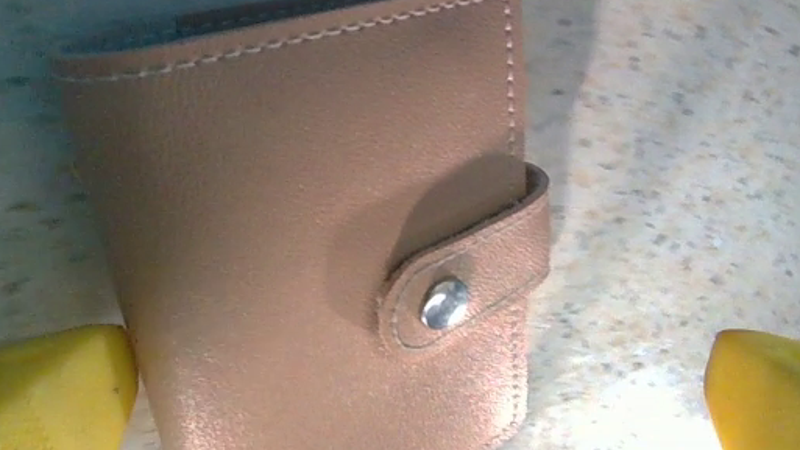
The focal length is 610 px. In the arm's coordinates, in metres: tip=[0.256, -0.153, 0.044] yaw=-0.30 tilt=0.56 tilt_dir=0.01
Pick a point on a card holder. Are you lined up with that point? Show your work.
Card holder: at (303, 234)
Going straight down, the gripper lands at: (387, 326)
Error right in the picture: about -0.013 m
Error up in the picture: about 0.020 m
Picture right, in the arm's axes = (cos(yaw), sin(yaw)) = (cos(-0.30), sin(-0.30)) = (0.955, -0.296)
Picture up, in the arm's axes = (-sin(yaw), cos(yaw)) = (0.296, 0.955)
Move = error right * picture right + error up * picture up = -0.013 * (0.955, -0.296) + 0.020 * (0.296, 0.955) = (-0.006, 0.023) m
Goal = tip + move = (0.256, -0.153) + (-0.006, 0.023) = (0.250, -0.130) m
Distance to move = sqrt((-0.006)^2 + 0.023^2) = 0.024 m
Lined up (within 0.02 m)? 0.024 >= 0.02, so no
